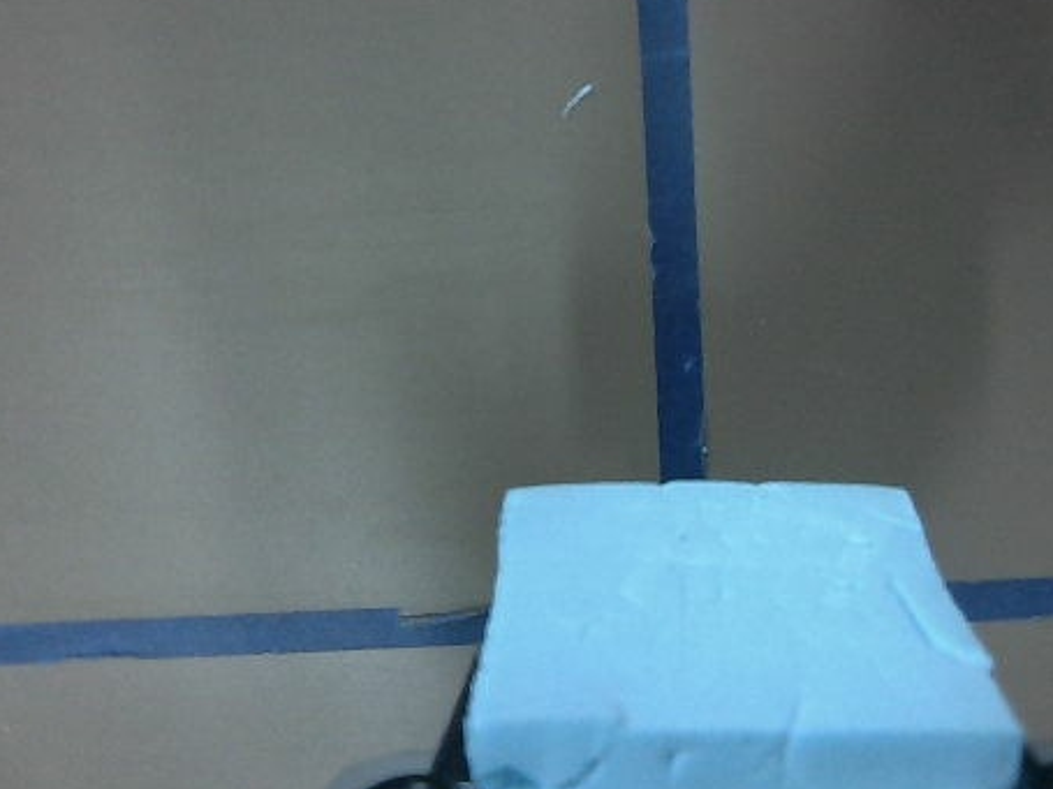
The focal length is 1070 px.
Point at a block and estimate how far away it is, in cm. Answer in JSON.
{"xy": [725, 667], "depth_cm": 12.3}
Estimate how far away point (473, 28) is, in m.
0.214
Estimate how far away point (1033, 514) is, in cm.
23.4
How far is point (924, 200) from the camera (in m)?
0.220
